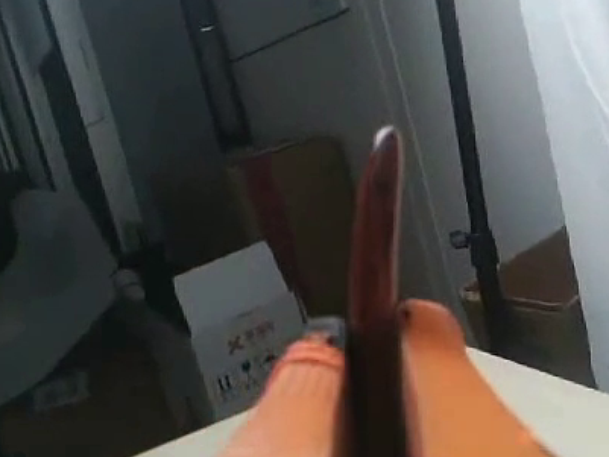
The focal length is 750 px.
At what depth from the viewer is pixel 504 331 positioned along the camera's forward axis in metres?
0.743

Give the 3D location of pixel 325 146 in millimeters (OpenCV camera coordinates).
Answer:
(44, -171, 1552)

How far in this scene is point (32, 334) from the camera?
1.381 metres

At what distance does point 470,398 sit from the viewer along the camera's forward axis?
89 millimetres

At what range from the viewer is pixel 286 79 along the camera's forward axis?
1.735m

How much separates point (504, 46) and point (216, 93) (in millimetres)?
1216

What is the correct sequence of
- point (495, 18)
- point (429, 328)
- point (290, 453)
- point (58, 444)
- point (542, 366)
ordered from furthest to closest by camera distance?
point (58, 444), point (495, 18), point (542, 366), point (429, 328), point (290, 453)

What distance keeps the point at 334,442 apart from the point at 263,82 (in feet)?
5.956

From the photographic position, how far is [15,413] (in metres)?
1.396

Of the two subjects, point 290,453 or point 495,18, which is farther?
point 495,18

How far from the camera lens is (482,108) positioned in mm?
1109

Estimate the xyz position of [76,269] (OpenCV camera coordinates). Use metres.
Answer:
(-0.421, 0.074, 1.452)

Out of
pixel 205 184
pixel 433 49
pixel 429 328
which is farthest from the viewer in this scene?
pixel 205 184

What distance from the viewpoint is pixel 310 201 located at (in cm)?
153.0

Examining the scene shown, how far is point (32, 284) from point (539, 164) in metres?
0.924

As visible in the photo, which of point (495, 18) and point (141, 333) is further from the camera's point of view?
point (141, 333)

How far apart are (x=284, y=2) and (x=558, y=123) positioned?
1.122m

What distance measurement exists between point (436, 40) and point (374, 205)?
1.163 metres

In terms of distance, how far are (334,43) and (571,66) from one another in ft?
3.080

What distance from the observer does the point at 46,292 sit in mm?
1417

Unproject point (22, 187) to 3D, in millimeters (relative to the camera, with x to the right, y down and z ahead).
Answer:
(-542, -82, 1504)

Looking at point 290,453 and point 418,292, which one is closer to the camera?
point 290,453

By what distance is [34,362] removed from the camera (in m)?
1.367
